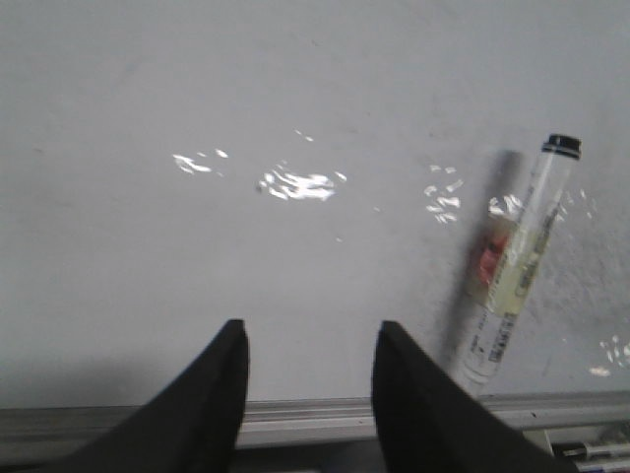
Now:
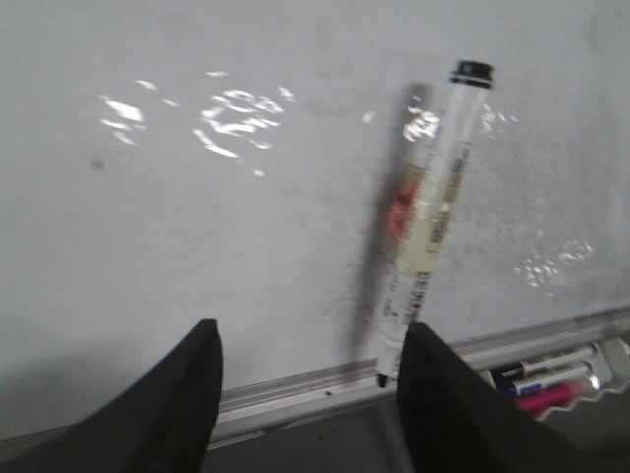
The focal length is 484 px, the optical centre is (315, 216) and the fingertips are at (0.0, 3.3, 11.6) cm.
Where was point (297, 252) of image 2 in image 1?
[397, 284]
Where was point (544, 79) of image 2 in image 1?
[623, 157]
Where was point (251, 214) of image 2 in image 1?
[364, 244]
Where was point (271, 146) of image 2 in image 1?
[386, 190]
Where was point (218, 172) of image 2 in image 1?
[343, 206]
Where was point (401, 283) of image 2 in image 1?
[489, 322]
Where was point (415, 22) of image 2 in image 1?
[513, 100]
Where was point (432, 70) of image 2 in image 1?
[523, 141]
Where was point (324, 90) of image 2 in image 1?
[433, 149]
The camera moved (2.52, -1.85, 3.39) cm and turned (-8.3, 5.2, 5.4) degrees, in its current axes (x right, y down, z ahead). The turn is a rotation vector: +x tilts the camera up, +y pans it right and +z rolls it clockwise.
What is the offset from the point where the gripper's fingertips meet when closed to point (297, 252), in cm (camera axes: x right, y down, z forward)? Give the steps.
Same point in image 1: (397, 284)
Lens distortion: small
Corrected for the turn = (397, 284) rotated by (8.3, -5.2, -5.4) degrees = (354, 207)
Parallax in x = 354 − 297 = 57 px
Pixels from centre = 354 − 315 = 39 px
Depth = (focal length × move right − pixels from centre × move ahead) / parallax = (484 × 2.52 − 39 × 3.39) / 57 = (1219.68 − 132.21) / 57 = 1087.47 / 57 = 19.1 cm
Right of the camera = (x − centre x) × depth / focal length = (297 − 315) × 19.1 / 484 = -0.7 cm
Down from the camera = (y − centre y) × depth / focal length = (252 − 216) × 19.1 / 484 = 1.4 cm
Offset = (right, down, depth) − fingertips = (-0.7, 1.4, 19.1) − (0.0, 3.3, 11.6) = (-0.7, -1.9, 7.5) cm
Between the fingers? no
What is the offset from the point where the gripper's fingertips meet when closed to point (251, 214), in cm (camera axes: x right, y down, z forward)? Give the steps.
Same point in image 1: (364, 244)
Lens distortion: small
Corrected for the turn = (364, 244) rotated by (8.3, -5.2, -5.4) degrees = (319, 171)
Parallax in x = 319 − 251 = 68 px
Pixels from centre = 319 − 315 = 4 px
Depth = (focal length × move right − pixels from centre × move ahead) / parallax = (484 × 2.52 − 4 × 3.39) / 68 = (1219.68 − 13.56) / 68 = 1206.12 / 68 = 17.7 cm
Right of the camera = (x − centre x) × depth / focal length = (251 − 315) × 17.7 / 484 = -2.3 cm
Down from the camera = (y − centre y) × depth / focal length = (214 − 216) × 17.7 / 484 = -0.1 cm
Offset = (right, down, depth) − fingertips = (-2.3, -0.1, 17.7) − (0.0, 3.3, 11.6) = (-2.3, -3.4, 6.1) cm
Between the fingers? no
